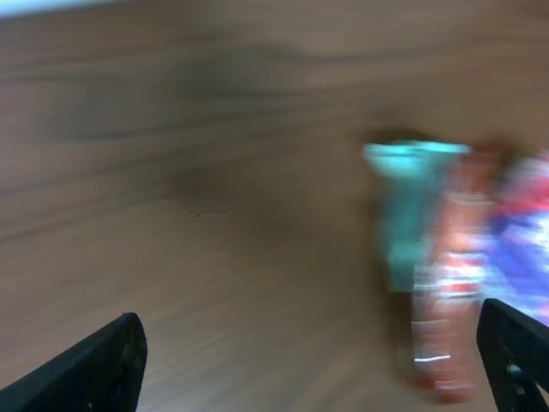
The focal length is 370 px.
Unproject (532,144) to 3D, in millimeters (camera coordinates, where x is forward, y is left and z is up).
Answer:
(344, -254, 60)

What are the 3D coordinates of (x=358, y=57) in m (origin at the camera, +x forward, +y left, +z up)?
(0.325, -0.075, 0.132)

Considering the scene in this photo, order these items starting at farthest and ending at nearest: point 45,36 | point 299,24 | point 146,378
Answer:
point 299,24, point 45,36, point 146,378

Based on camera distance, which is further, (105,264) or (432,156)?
(432,156)

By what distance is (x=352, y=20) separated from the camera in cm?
33.3

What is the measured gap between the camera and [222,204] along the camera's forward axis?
27.1cm

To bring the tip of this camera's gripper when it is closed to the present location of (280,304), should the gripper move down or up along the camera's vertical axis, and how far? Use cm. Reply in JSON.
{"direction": "down", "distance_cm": 3.5}

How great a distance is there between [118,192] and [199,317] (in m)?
0.10

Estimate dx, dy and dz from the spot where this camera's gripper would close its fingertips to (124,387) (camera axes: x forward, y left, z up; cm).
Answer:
(-0.6, 4.2, -0.8)

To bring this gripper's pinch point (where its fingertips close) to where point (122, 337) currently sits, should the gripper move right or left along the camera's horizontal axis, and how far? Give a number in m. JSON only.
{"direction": "left", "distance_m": 0.042}

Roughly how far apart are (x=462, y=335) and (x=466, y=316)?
1.6 centimetres

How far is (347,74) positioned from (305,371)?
240 millimetres

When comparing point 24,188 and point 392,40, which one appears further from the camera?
point 392,40

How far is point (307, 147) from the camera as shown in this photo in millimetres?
295

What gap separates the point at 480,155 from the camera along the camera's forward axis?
1.077 ft

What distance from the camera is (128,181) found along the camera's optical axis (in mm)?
262

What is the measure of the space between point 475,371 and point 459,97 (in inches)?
9.48

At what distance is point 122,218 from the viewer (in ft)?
0.84

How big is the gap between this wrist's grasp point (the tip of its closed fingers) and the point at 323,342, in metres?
0.18

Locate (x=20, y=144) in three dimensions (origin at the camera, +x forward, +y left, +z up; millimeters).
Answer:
(254, 166, 40)

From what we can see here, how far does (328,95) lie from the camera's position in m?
0.31

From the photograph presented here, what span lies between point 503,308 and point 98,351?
0.09 metres

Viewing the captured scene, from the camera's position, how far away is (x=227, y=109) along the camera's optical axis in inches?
11.34

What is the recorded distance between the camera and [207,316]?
25.2 cm

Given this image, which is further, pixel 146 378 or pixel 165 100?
pixel 165 100

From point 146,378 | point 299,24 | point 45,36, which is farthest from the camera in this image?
point 299,24

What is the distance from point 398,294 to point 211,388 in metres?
0.15
